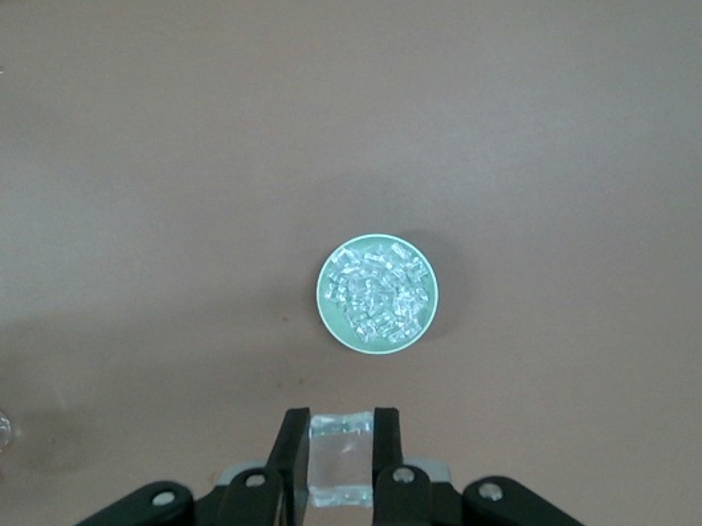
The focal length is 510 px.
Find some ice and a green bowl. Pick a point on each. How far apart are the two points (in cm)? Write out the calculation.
Ice: at (378, 290), depth ≈ 58.1 cm
Green bowl: at (329, 298), depth ≈ 58.4 cm
Gap in the image plane ≈ 5.6 cm
Depth gap = 58.4 - 58.1 = 0.3 cm
Distance = √(gap in the image plane² + depth gap²) = √(5.6² + 0.3²) = 5.6 cm
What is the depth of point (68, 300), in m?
0.637
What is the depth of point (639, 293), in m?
0.605
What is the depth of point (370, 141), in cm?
60.6
